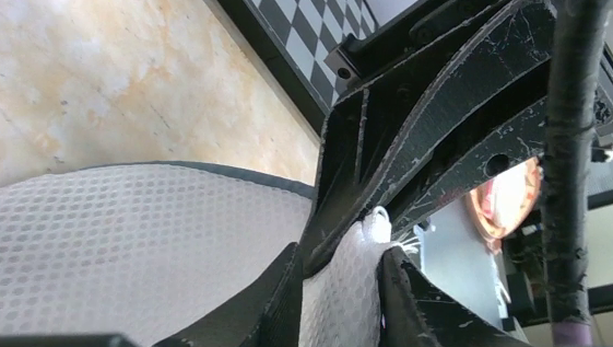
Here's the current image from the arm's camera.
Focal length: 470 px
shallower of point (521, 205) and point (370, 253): point (370, 253)
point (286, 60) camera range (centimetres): 38
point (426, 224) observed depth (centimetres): 61
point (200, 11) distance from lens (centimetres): 33
